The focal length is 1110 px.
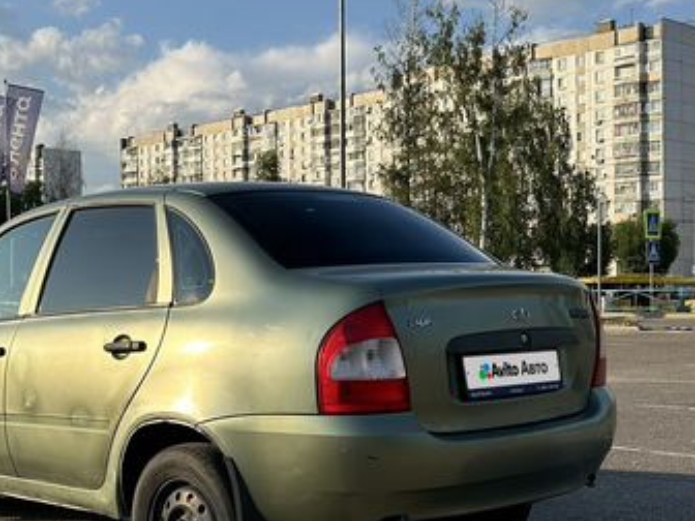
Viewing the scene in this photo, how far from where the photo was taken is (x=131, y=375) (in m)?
4.31

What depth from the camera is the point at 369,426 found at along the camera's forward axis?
3.85 m

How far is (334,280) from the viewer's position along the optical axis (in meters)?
4.05

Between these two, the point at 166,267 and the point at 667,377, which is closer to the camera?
the point at 166,267

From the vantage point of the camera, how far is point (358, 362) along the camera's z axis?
389 centimetres

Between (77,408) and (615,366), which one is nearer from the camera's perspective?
(77,408)

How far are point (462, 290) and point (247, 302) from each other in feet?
2.62

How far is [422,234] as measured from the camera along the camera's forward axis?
16.6ft

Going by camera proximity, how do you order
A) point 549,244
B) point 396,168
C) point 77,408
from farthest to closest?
1. point 549,244
2. point 396,168
3. point 77,408

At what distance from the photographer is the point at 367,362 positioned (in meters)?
3.90

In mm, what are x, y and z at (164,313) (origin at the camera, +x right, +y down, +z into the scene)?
(-722, 208, 4333)

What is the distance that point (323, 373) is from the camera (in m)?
3.86

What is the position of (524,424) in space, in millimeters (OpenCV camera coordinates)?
(675, 637, 4390)

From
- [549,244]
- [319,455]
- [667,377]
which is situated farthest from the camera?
[549,244]

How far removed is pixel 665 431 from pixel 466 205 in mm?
29417

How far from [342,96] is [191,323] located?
2578cm

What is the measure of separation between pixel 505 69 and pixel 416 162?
455 cm

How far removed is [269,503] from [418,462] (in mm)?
544

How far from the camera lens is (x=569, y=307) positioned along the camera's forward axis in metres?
4.72

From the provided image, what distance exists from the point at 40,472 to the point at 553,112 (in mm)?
46875

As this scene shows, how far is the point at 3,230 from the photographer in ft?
17.7

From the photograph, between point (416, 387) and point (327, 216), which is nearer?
point (416, 387)

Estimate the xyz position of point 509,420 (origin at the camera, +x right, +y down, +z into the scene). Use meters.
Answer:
(0.61, 0.61, 4.32)
